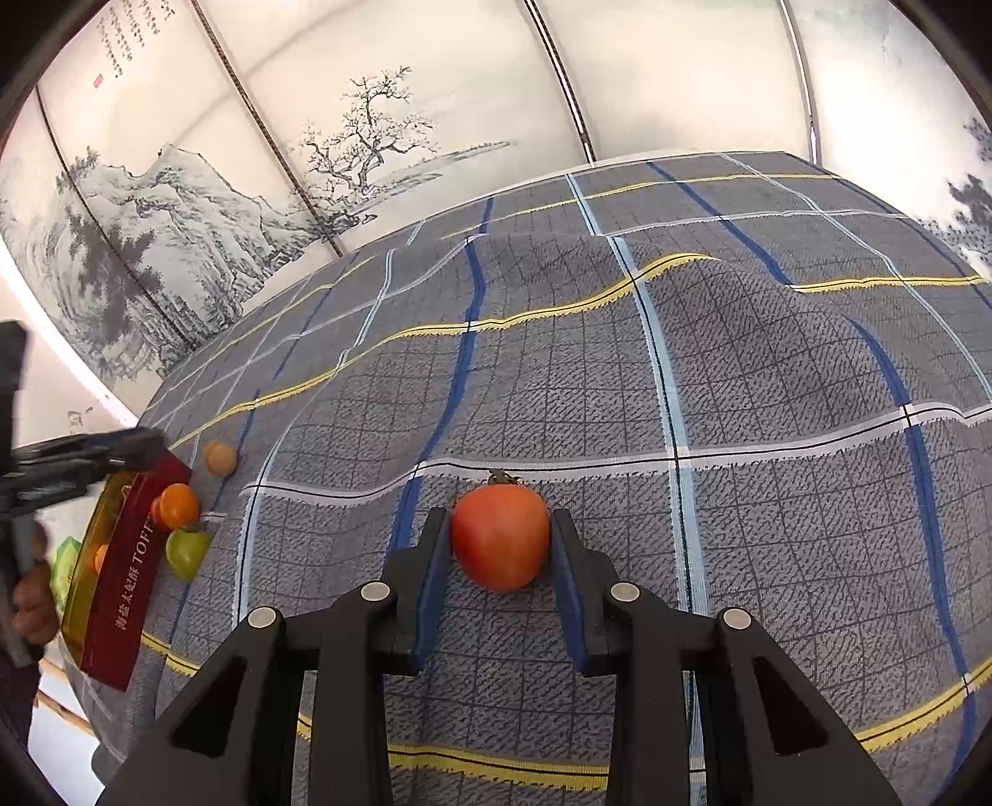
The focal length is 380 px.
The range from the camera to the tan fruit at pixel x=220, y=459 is 9 in.
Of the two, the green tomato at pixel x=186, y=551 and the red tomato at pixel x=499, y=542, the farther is the green tomato.
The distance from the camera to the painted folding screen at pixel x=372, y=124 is 18 in.
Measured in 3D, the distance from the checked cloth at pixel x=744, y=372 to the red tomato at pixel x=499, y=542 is 5 in.
